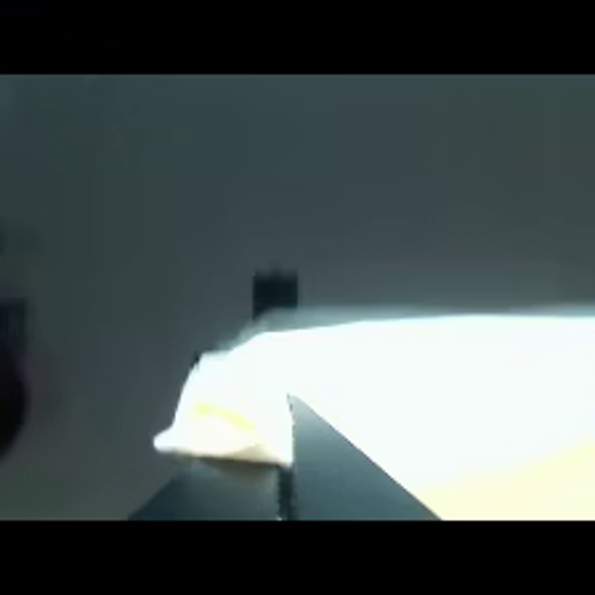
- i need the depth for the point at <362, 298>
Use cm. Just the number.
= 30.0
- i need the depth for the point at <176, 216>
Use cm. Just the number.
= 30.1
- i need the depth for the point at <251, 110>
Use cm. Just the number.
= 30.0
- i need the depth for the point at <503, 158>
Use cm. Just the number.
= 29.6
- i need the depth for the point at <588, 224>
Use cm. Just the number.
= 29.6
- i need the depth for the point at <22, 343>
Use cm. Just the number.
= 30.5
